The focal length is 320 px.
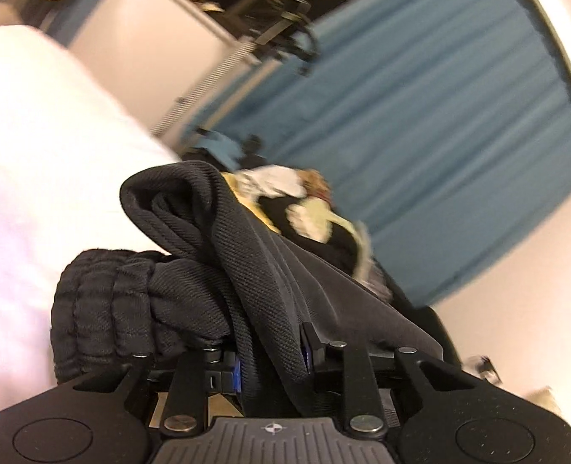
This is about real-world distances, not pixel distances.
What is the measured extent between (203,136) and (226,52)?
0.458m

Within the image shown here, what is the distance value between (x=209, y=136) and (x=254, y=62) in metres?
0.364

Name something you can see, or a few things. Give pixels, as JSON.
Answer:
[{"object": "ribbed elastic band", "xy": [101, 307]}]

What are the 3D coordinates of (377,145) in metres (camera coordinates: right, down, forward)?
(0.440, -0.419, 1.438)

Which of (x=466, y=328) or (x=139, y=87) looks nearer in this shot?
(x=139, y=87)

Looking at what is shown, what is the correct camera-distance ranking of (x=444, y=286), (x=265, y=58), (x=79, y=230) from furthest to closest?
(x=444, y=286) > (x=265, y=58) > (x=79, y=230)

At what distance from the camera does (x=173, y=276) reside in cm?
11.4

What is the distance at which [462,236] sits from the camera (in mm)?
1619

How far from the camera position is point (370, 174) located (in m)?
1.506

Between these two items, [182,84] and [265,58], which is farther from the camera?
[182,84]

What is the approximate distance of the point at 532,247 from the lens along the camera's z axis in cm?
151.5

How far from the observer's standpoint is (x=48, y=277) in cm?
20.7

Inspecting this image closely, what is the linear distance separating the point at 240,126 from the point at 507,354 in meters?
1.737

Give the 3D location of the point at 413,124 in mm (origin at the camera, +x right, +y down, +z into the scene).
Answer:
(617, -525, 1379)

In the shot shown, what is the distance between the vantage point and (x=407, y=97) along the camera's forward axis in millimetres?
1320

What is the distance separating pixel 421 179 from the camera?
1497 mm

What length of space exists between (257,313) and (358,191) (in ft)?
4.949

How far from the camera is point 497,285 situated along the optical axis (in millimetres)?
1568
